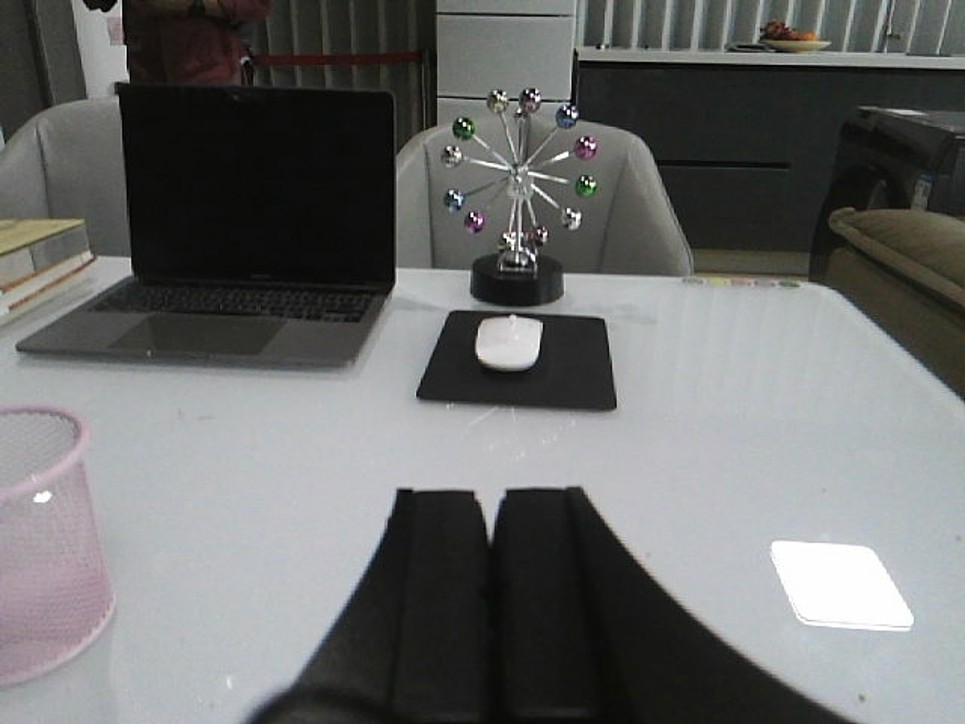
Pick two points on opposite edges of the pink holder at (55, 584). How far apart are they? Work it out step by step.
Actual size ≈ 12.1 cm
Opposite edges: (57, 411), (57, 665)
Size in the image = 665 − 411 = 254 px
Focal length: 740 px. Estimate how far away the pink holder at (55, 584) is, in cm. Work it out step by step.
Distance = focal length × actual size ÷ size in the image = 740 × 12.1 ÷ 254 = 35.3 cm
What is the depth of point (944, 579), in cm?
41.7
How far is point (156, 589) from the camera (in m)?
0.401
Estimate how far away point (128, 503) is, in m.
0.469
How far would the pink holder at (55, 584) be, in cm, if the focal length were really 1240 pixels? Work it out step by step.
Distance = focal length × actual size ÷ size in the image = 1240 × 12.1 ÷ 254 = 59.1 cm
